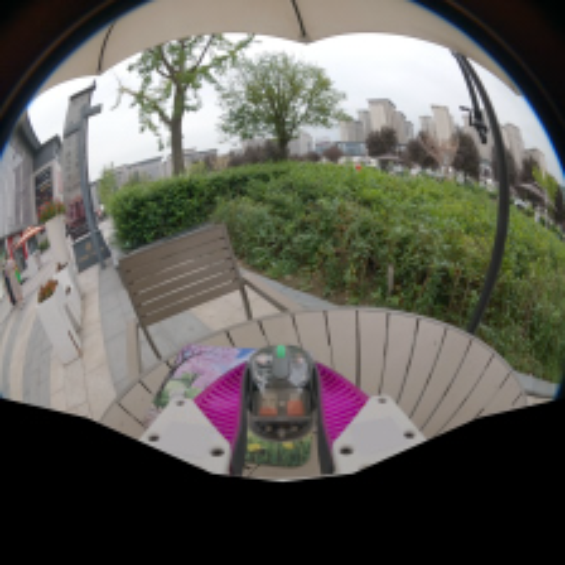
Compare the point at 240,356 with the point at 308,319: which one is closer to the camera?
[A] the point at 308,319
[B] the point at 240,356
B

dist the point at 180,200 to the point at 467,273?
[A] 7609mm
[B] 35985mm
[C] 16547mm
[D] 3499mm
D

Check which of the point at 364,314 and the point at 467,273 is farther from the camera.
[A] the point at 467,273
[B] the point at 364,314
A

Work out how far the point at 240,356 is from the point at 445,344.
[A] 416mm
[B] 207mm
A

At what distance from the camera does the point at 180,200 appear?
[A] 2886mm
[B] 2007mm
A

What distance is there between the point at 308,319 and the point at 331,341?
[A] 85mm
[B] 150mm
[C] 48mm
A

Tell me the distance from the camera to the point at 331,341.
[A] 869mm
[B] 414mm
[C] 286mm
[D] 600mm
B

